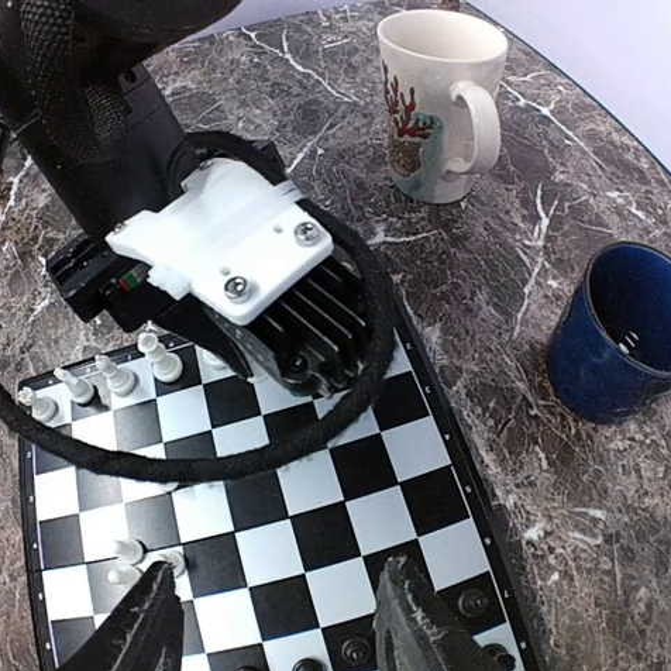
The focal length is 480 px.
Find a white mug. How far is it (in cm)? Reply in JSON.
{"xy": [423, 99], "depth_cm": 28.7}
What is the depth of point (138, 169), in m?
0.157
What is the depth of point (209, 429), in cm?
28.6
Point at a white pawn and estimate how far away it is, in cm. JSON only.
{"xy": [167, 362], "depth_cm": 30.3}
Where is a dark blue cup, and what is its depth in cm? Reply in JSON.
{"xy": [633, 339], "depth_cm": 26.4}
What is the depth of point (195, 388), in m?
0.302
